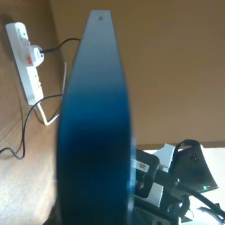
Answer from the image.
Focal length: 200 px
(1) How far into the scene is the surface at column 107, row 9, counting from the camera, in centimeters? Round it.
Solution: 77 cm.
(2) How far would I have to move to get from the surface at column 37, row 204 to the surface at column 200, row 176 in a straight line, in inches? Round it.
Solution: 17 in.
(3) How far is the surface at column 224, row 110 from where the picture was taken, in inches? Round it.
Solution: 36 in.
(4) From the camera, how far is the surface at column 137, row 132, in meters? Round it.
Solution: 0.97 m.
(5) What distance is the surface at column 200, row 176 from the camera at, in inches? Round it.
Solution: 10 in.
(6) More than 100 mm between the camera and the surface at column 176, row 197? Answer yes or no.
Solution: Yes.
